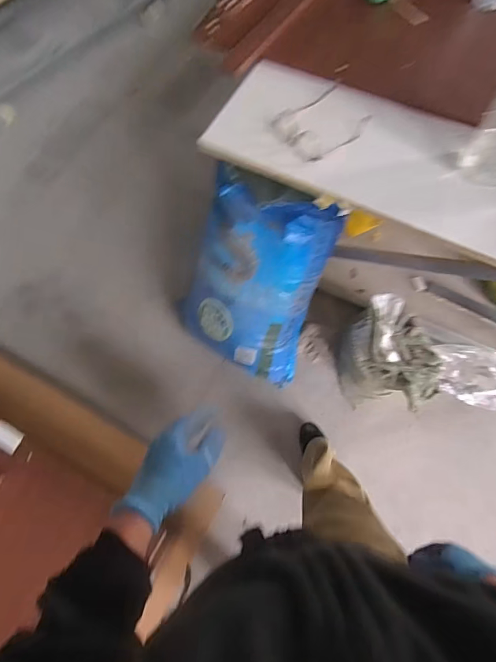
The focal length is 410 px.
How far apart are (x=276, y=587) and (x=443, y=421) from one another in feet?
4.461

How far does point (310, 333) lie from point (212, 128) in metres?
0.845

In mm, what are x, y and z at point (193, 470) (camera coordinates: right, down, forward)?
(-62, 158, 461)

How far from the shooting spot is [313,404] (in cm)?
147.4

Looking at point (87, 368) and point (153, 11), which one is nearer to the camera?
point (87, 368)

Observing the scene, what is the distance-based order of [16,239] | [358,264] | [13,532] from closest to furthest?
[13,532] < [358,264] < [16,239]

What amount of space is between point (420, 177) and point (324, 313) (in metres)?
0.830

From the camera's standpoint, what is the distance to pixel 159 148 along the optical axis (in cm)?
192.9

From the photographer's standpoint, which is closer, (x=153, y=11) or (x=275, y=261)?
(x=275, y=261)

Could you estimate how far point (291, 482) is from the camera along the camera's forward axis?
4.778 ft

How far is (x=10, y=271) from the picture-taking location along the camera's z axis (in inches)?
65.07

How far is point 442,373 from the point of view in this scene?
1440 mm

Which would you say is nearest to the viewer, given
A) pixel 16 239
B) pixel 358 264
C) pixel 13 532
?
pixel 13 532

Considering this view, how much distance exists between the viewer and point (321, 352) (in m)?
1.515

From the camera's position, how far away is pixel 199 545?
1.247m

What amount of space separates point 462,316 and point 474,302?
0.068 metres

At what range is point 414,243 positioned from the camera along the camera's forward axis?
1.634 metres

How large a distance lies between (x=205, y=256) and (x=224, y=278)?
10.3 cm

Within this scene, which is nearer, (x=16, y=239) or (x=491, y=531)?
(x=491, y=531)

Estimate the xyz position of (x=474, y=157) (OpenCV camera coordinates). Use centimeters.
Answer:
(44.3, -34.0, 79.5)

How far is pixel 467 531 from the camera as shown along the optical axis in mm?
1337

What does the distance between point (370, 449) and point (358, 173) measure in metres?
0.919

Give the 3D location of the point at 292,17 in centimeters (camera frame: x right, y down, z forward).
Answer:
(10.7, -75.7, 98.3)
